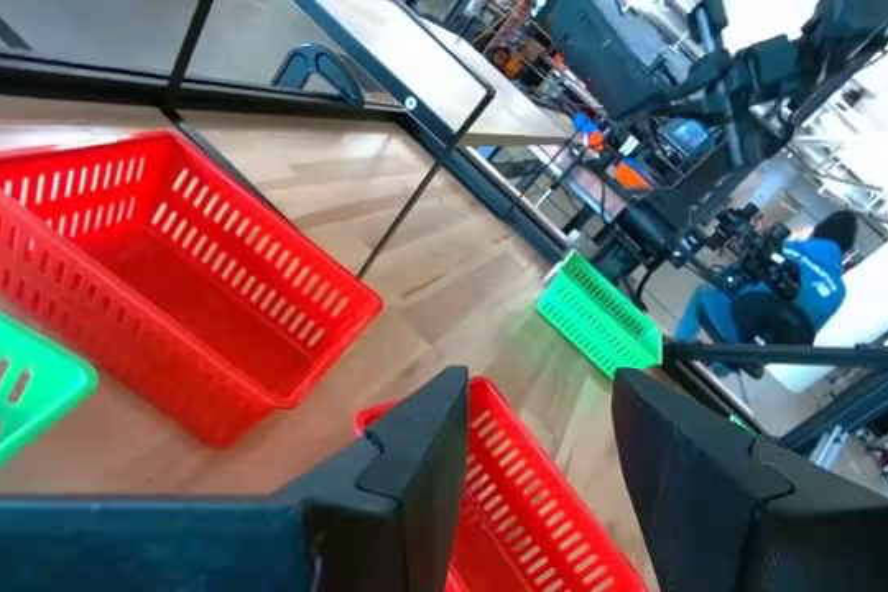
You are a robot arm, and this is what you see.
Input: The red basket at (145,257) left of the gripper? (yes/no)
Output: Yes
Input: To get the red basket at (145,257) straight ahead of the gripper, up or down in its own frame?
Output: Down
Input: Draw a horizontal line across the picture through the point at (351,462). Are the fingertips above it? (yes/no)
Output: Yes
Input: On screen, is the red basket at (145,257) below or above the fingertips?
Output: Above
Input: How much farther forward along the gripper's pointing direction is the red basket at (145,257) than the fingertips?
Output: ~0.185 m
